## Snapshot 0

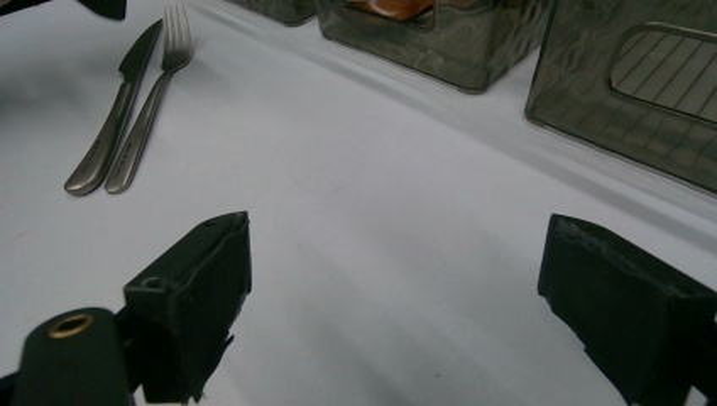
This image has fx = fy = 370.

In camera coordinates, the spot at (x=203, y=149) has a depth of 22.0 cm.
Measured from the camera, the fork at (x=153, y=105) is 25.2 cm away.
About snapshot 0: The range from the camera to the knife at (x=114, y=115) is 24.7 cm.
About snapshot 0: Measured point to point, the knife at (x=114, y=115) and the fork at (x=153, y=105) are 2.6 cm apart.
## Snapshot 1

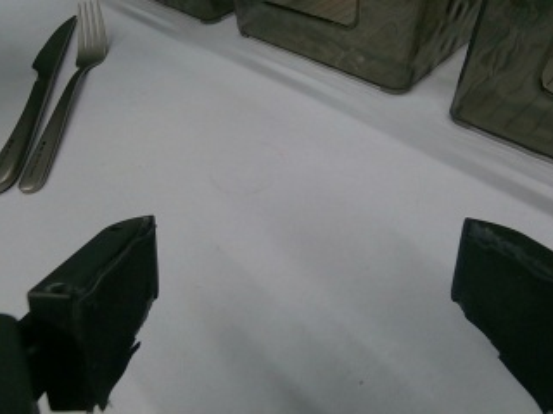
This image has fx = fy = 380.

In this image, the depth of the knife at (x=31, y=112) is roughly 24.4 cm.
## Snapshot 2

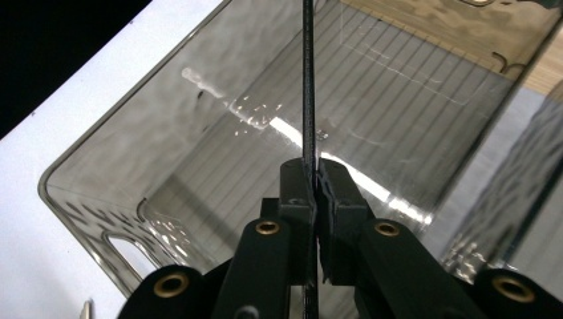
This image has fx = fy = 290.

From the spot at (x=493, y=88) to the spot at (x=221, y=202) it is 20.8 cm.
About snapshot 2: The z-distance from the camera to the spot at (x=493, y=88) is 20.1 cm.
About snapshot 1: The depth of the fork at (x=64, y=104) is 24.9 cm.
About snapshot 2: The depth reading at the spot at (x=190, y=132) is 21.3 cm.
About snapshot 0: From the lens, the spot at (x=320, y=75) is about 25.9 cm away.
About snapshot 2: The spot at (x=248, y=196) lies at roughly 20.4 cm from the camera.
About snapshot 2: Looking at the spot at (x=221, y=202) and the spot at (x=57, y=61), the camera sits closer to the spot at (x=221, y=202).
